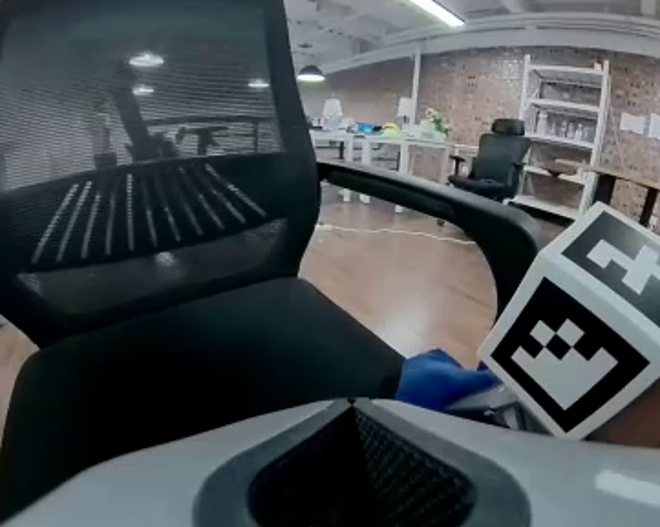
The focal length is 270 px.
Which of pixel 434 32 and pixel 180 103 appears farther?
pixel 434 32

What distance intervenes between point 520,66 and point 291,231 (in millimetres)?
4781

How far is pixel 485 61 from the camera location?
11.189ft

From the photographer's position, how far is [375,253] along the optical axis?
181.8 cm

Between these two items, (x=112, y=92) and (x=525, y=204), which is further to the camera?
(x=525, y=204)

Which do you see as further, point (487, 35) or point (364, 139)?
point (487, 35)

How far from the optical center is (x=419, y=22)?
11.672 feet

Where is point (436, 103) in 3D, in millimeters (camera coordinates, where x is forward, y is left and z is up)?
(4279, -1829, 2830)

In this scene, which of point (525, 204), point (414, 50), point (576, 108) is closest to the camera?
point (576, 108)

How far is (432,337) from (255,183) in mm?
948

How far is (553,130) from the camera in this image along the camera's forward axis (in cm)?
270.6

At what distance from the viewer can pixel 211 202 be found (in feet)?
1.216

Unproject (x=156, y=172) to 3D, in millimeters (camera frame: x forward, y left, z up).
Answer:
(328, 231, 121)

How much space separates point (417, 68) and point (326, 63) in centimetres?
189.7

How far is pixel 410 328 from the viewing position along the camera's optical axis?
1.116m

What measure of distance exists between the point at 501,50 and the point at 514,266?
197.53 inches

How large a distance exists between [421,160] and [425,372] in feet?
15.781

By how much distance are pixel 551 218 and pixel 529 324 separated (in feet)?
13.182

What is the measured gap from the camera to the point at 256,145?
14.98 inches

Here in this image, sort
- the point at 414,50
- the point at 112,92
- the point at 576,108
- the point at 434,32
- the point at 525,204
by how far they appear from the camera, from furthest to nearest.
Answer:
the point at 414,50
the point at 434,32
the point at 525,204
the point at 576,108
the point at 112,92

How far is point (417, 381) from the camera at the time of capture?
242 millimetres

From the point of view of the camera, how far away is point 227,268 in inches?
16.99

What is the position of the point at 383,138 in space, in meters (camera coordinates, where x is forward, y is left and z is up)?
(2.657, -0.531, 1.285)
